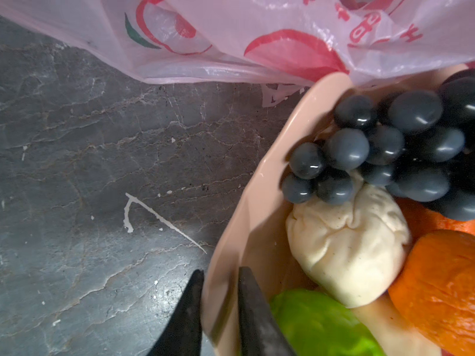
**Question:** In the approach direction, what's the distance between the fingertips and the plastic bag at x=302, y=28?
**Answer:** 3.2 centimeters

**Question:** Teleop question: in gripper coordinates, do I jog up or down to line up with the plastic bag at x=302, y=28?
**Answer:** up

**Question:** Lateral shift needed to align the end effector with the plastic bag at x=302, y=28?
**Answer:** 3.3 centimeters right

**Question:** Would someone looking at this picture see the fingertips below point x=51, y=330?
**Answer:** no

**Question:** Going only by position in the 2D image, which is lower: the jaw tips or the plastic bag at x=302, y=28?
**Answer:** the jaw tips

